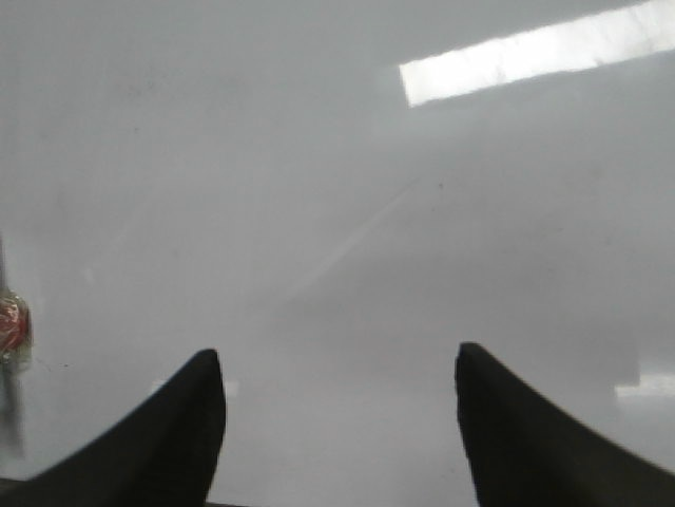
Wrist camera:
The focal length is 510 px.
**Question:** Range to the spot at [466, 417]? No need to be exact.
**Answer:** approx. 4 in

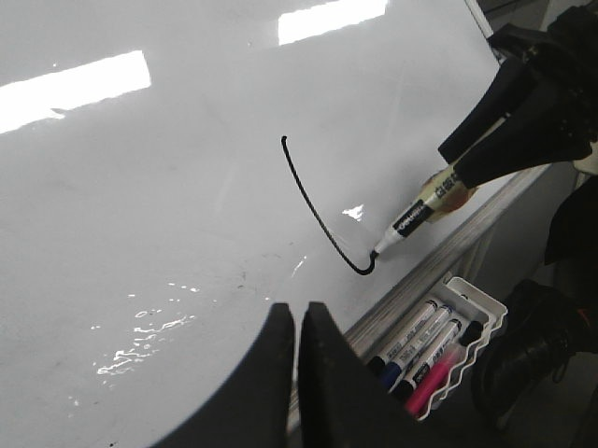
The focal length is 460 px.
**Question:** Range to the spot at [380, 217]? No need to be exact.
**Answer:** approx. 14 in

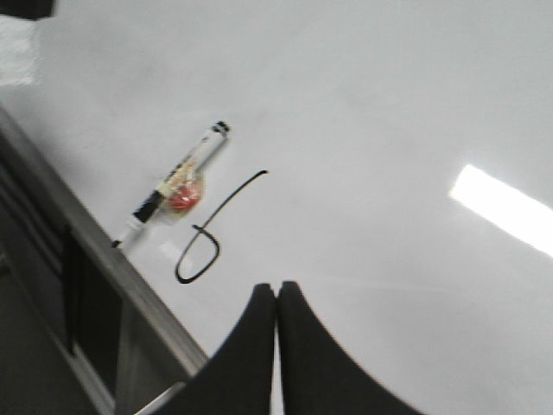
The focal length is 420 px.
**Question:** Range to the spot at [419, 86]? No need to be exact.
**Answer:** approx. 14 in

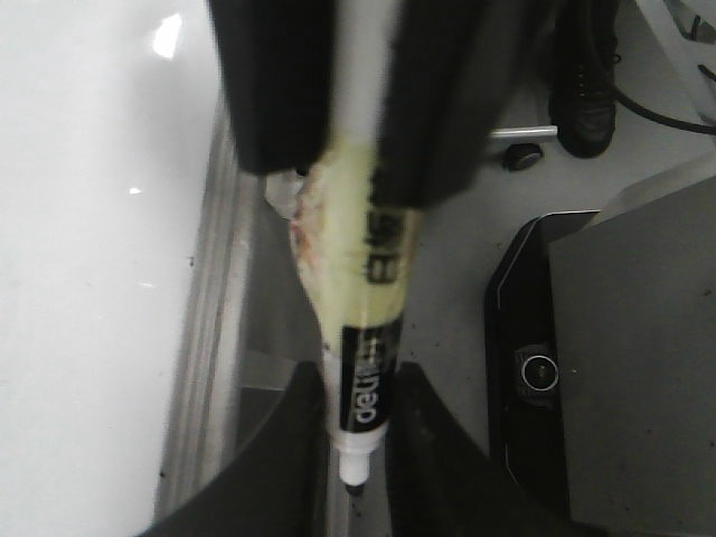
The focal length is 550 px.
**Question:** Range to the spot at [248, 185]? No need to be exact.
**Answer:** approx. 7 in

